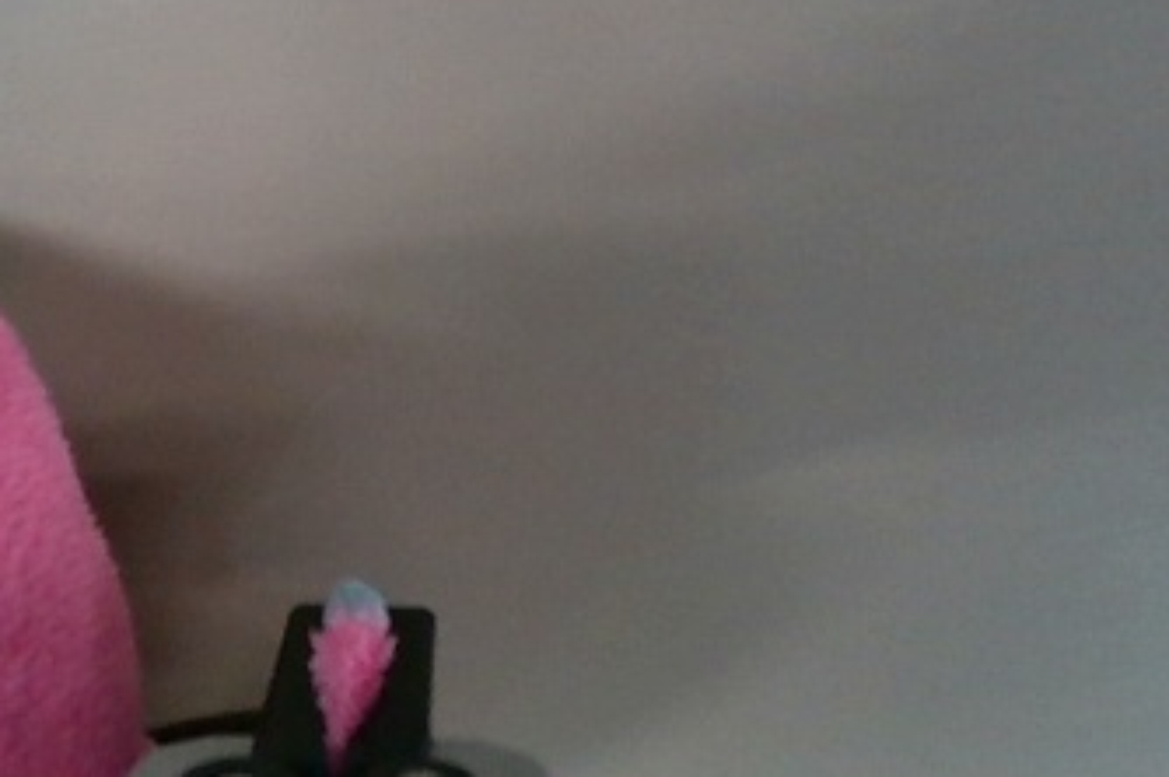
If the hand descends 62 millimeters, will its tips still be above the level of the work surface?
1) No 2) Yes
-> 1
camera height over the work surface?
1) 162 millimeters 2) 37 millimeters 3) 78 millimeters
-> 1
